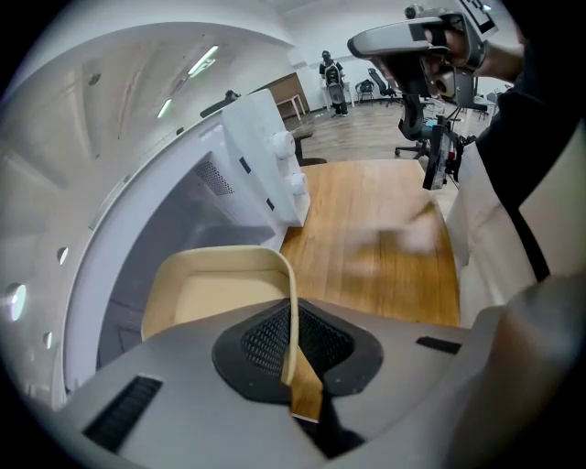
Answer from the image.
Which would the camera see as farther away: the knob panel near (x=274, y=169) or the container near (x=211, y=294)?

The knob panel.

